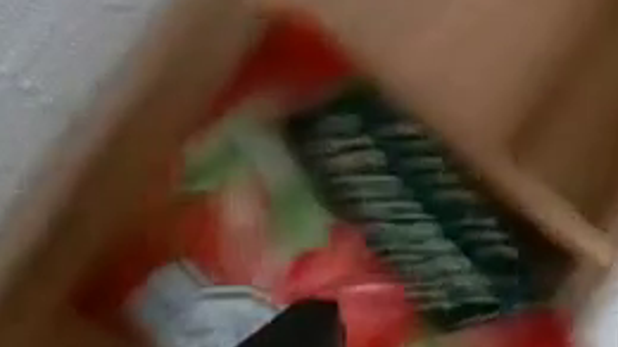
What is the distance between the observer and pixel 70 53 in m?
0.14

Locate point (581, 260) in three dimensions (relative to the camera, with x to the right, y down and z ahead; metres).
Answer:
(0.047, 0.015, 0.129)

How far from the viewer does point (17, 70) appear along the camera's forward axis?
0.14 m

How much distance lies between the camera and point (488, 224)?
0.405 feet

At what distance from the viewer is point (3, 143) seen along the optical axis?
0.454 feet

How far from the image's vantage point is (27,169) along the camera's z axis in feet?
0.46

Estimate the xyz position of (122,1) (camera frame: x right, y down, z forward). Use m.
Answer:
(-0.032, -0.030, 0.139)

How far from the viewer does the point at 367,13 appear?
5.93 inches

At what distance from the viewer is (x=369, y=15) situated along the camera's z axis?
0.15m

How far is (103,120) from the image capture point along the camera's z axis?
14.2 centimetres

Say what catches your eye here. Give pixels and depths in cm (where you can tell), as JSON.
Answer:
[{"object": "red tea sachet", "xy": [355, 238]}, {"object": "divider", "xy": [535, 205], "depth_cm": 12.5}]
